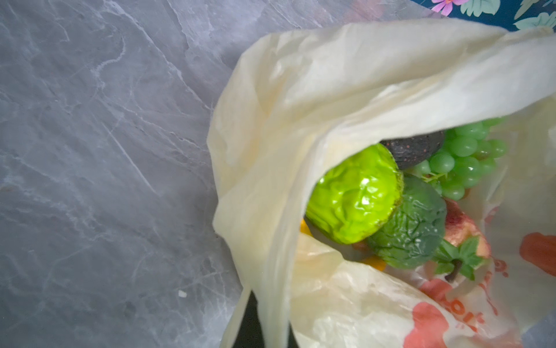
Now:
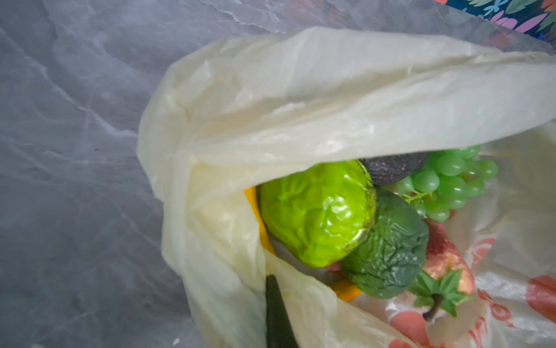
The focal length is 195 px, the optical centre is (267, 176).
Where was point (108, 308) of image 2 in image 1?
[230, 271]
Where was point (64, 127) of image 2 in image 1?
[195, 121]
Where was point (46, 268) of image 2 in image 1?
[186, 232]
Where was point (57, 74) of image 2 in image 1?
[189, 77]
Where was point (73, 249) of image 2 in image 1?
[204, 220]
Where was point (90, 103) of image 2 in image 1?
[213, 104]
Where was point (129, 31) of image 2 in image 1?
[238, 46]
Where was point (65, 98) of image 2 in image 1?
[195, 98]
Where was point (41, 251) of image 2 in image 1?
[182, 219]
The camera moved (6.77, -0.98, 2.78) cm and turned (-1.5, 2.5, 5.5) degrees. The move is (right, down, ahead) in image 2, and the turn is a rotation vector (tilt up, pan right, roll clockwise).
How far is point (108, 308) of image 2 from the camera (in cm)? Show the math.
Same point in image 1: (230, 271)
Lens distortion: small, but non-square pixels can throw off triangulation
Estimated depth ~ 11.6 cm
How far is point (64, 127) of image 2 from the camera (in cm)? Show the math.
Same point in image 1: (195, 121)
Lens distortion: small
Corrected for the turn = (195, 121) rotated by (1.5, -2.5, -5.5) degrees = (179, 122)
Shift in x = 179 - 64 = 115 px
Pixels from centre = 179 - 267 = -88 px
Depth = (focal length * move right - pixels from centre * move ahead) / shift = (195 * 6.77 - (-88) * 2.78) / 115 = (1320.15 - (-244.64)) / 115 = 1564.79 / 115 = 13.6 cm
